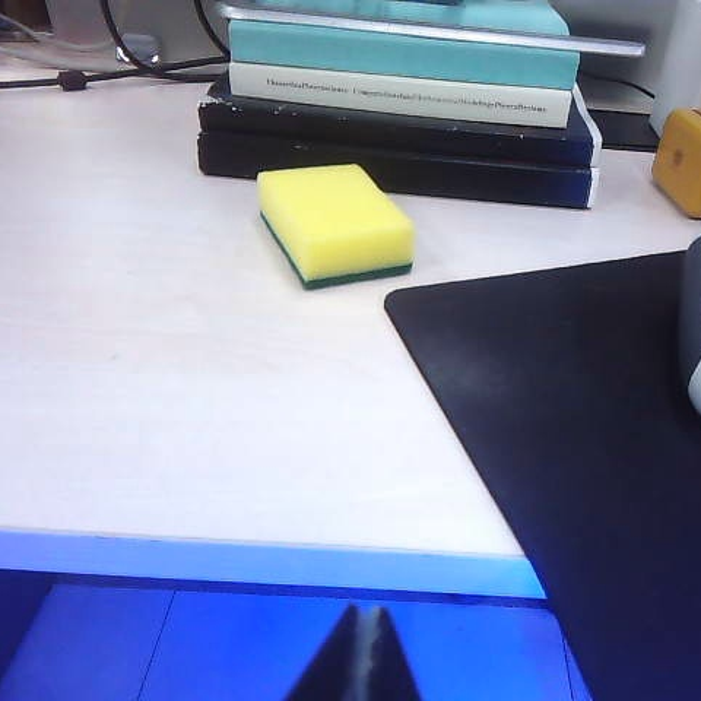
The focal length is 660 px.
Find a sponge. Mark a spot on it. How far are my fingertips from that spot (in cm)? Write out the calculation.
Where the fingertips would meet: at (366, 618), depth: about 9.5 cm
Sponge: at (339, 230), depth: about 38.2 cm
Forward = object depth - fingertip depth = 38.2 - 9.5 = 28.7 cm
Right of the fingertips: about -4.4 cm
Down from the fingertips: about -10.8 cm
Total distance = sqrt(forward^2 + right^2 + down^2) = sqrt(28.7^2 + (-4.4)^2 + (-10.8)^2) = 31.0 cm
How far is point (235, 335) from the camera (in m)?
0.346
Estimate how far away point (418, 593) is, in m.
0.252
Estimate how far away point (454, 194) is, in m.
0.501
